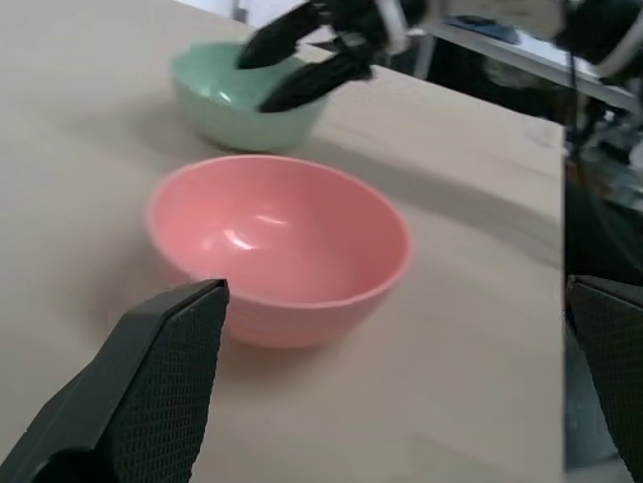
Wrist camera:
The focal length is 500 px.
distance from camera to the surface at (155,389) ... 7.0 centimetres
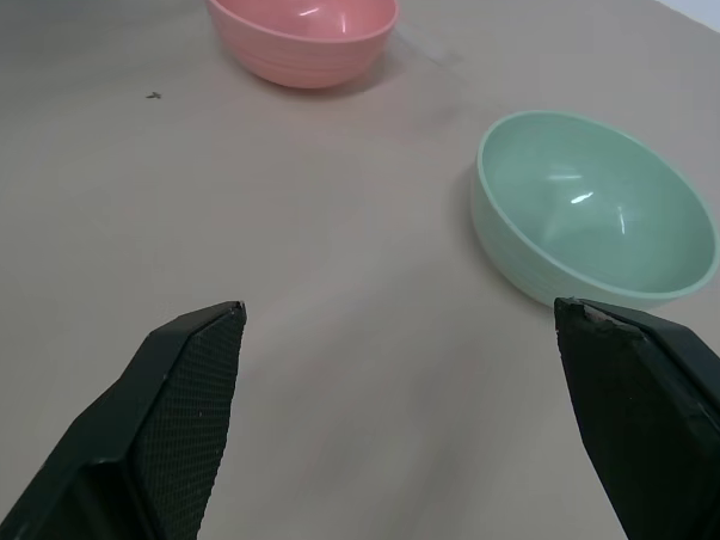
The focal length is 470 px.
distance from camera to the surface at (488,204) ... 22.4 centimetres
